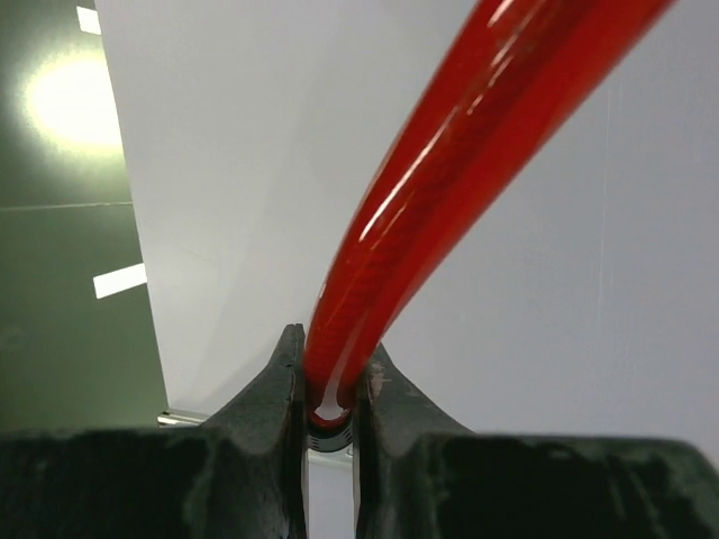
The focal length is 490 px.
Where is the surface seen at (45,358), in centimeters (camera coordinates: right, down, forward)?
(-123.8, 35.2, 185.3)

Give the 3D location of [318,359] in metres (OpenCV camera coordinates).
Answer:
(-0.009, 0.019, 0.103)

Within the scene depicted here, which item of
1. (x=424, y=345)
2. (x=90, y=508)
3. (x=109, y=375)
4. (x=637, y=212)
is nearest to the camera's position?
(x=90, y=508)

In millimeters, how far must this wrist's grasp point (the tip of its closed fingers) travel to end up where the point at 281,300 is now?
587

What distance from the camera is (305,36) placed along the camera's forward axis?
1.995 feet

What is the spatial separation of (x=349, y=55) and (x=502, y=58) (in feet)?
1.967

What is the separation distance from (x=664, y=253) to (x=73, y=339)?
189.4cm

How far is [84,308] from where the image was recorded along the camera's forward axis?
5.608ft

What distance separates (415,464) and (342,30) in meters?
0.636

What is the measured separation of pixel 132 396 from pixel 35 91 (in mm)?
1092

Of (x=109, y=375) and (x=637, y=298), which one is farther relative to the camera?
(x=109, y=375)

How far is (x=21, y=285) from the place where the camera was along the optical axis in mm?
1792

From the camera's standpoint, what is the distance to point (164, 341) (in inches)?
33.12

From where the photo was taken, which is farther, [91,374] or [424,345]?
[91,374]

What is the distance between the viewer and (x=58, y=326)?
177.9cm

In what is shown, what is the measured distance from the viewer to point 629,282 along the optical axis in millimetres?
553

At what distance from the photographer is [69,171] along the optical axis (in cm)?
157.2

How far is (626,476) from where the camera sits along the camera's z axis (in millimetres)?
34

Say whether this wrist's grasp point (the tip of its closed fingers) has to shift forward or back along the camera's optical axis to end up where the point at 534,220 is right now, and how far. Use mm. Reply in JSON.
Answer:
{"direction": "forward", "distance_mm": 426}

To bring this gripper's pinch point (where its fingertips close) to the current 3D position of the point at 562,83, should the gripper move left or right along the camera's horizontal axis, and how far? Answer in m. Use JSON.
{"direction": "right", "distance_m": 0.027}

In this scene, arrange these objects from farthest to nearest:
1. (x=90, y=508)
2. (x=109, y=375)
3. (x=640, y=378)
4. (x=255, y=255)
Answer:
1. (x=109, y=375)
2. (x=255, y=255)
3. (x=640, y=378)
4. (x=90, y=508)

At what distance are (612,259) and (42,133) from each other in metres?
1.739

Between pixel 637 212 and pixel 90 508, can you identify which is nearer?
pixel 90 508

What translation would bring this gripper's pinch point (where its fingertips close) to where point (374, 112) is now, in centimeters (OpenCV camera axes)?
(2.5, -21.3, 45.4)

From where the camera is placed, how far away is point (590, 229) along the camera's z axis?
0.555m

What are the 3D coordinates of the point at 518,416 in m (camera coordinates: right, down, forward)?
(0.208, 0.193, 0.644)

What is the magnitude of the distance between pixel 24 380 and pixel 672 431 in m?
2.233
